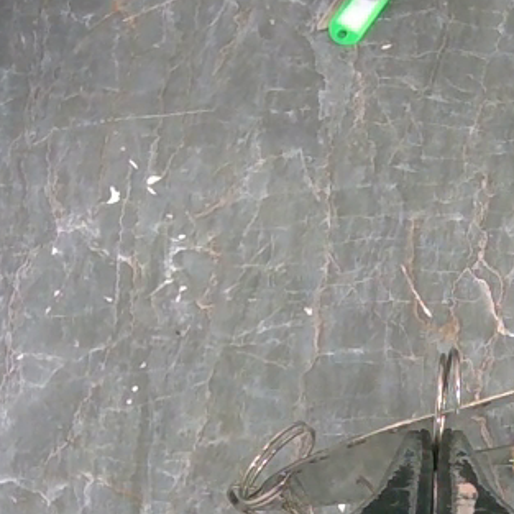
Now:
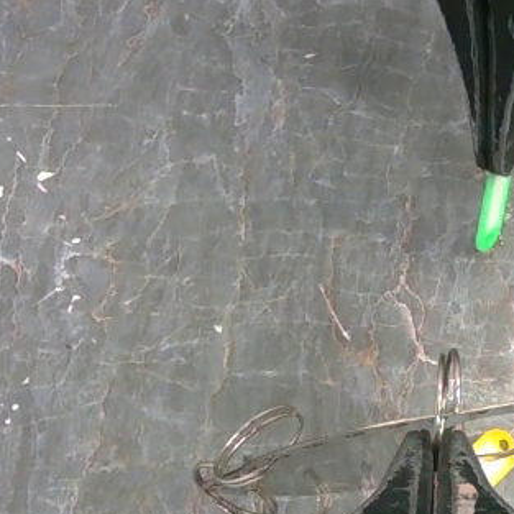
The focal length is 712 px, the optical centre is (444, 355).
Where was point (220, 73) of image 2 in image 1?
[304, 71]
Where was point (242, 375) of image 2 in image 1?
[331, 353]
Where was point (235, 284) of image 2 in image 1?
[323, 269]
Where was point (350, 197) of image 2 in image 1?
[428, 180]
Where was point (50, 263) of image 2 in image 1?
[160, 258]
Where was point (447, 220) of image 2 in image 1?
out of view
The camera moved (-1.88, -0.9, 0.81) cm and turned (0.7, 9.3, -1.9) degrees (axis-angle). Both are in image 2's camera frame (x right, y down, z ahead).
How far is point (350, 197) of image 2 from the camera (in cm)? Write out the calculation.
Match in image 1: (428, 180)
Lens distortion: small
Corrected for the turn = (428, 180) rotated by (-0.7, -9.3, 1.9) degrees = (317, 184)
Parallax in x = 317 - 350 = -33 px
Pixels from centre = 317 - 444 = -127 px
Depth = (focal length × move right - pixels from centre × move ahead) / parallax = (712 × (-1.88) - (-127) × 0.81) / (-33) = (-1338.56 - (-102.87)) / (-33) = -1235.69 / (-33) = 37.4 cm
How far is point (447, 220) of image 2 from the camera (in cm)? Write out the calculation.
Match in image 1: out of view, so can't triangulate
Estimated depth ≈ 38.7 cm
